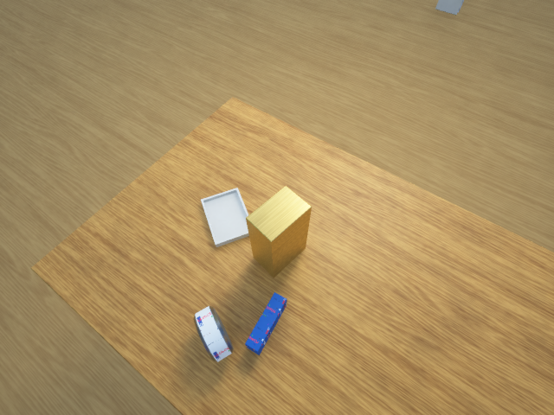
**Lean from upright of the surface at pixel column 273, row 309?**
89°

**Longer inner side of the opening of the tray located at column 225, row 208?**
0.11 meters

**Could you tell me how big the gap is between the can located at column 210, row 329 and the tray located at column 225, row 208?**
0.14 meters

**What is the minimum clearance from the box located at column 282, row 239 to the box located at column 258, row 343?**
0.04 meters

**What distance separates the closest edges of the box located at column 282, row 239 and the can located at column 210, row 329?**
0.12 meters

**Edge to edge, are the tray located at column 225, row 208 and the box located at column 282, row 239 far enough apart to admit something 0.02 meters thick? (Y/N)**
Y

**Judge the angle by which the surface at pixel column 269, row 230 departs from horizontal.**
0°

